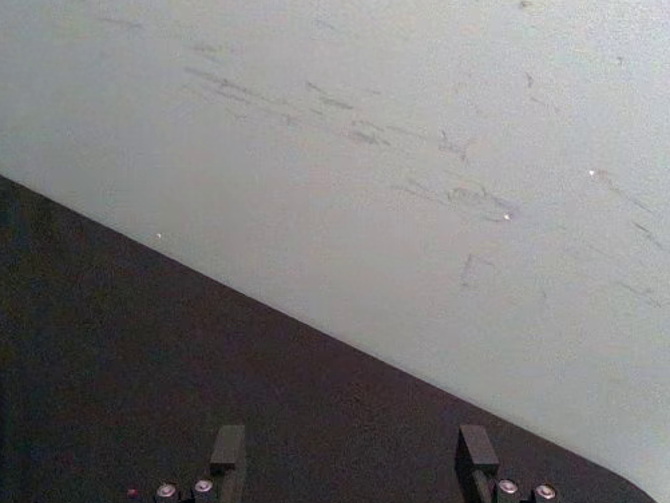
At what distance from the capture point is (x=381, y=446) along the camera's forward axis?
1.149 ft

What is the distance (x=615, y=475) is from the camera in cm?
40.3

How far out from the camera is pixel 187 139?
437 millimetres

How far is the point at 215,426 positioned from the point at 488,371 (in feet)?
0.754

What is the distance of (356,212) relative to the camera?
418 millimetres

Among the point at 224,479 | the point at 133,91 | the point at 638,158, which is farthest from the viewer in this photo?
the point at 133,91

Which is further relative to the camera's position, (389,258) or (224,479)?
(389,258)

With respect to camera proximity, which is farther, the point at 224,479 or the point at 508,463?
the point at 508,463

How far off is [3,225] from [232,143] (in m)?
0.193

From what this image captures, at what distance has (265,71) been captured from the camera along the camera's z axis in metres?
0.402

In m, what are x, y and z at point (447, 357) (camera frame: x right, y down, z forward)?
(0.094, 0.089, 0.437)

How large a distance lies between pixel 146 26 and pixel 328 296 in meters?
0.259

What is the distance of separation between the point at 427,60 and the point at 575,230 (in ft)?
0.523

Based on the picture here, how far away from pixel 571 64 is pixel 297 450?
302mm

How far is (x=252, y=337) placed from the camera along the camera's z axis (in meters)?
0.403

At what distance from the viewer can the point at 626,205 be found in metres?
0.364

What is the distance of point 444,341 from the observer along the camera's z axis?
43.3 centimetres

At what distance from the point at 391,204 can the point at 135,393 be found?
0.742 feet

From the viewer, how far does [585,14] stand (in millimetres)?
335

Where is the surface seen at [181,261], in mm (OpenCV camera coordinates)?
(-140, 9, 477)

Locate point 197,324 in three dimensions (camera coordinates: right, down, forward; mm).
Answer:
(-104, 55, 394)

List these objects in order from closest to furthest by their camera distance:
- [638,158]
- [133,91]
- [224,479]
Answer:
[224,479] → [638,158] → [133,91]
